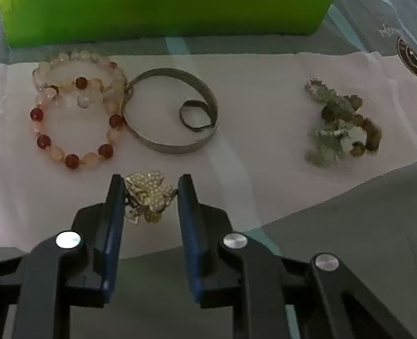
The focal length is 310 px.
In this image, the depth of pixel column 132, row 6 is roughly 17cm.
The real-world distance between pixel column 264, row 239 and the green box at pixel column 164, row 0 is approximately 16cm.
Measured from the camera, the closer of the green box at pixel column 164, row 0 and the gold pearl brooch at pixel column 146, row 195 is the gold pearl brooch.
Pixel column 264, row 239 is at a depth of 16cm.
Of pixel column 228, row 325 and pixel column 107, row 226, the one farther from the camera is pixel column 228, row 325.
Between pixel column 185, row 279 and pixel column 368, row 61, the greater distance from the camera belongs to pixel column 368, row 61.
